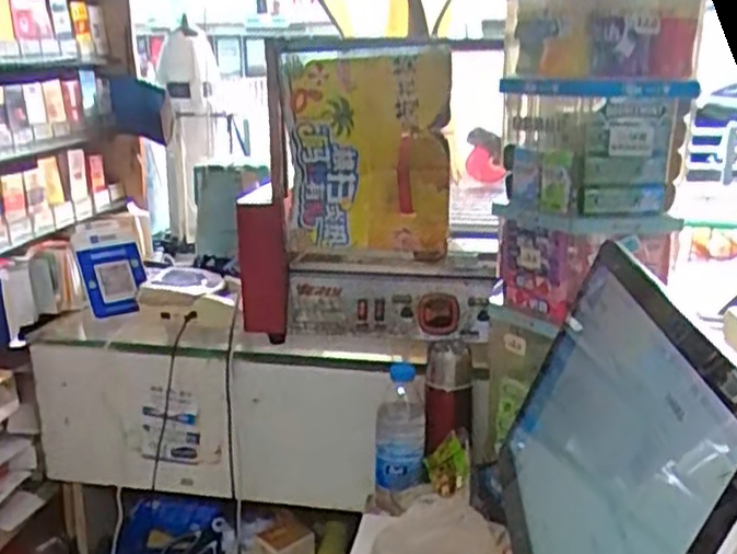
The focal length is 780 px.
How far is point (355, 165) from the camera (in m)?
1.03
